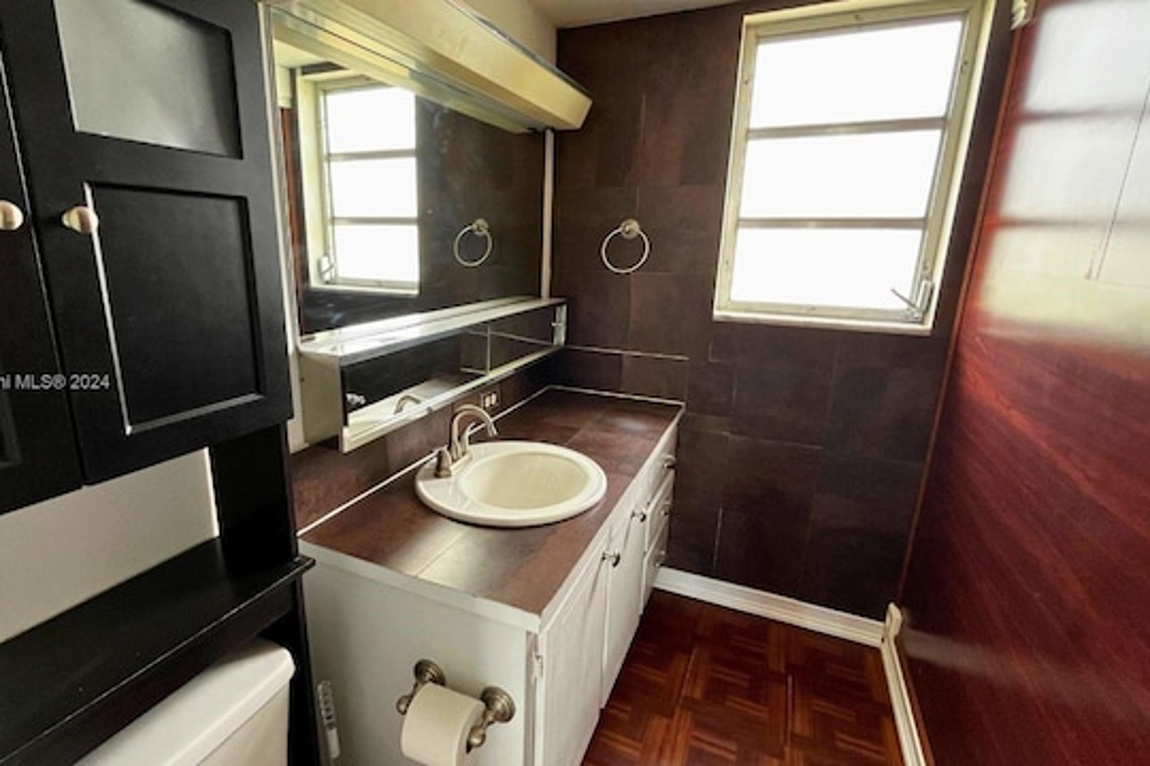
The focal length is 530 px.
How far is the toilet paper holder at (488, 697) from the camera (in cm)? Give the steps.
Edge pixels: (412, 668), (512, 719)
Physical size ≈ 22.5 cm
Size in pixels = √((512 - 412)² + (719 - 668)²) = 112 px
Distance from the camera = focal length × physical size / size in pixels = 530 × 22.5 / 112 = 106.5 cm
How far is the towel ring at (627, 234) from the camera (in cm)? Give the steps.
Edge pixels: (602, 264), (647, 234)
Physical size ≈ 21.7 cm
Size in pixels = √((647 - 602)² + (264 - 234)²) = 54 px
Distance from the camera = focal length × physical size / size in pixels = 530 × 21.7 / 54 = 213.0 cm
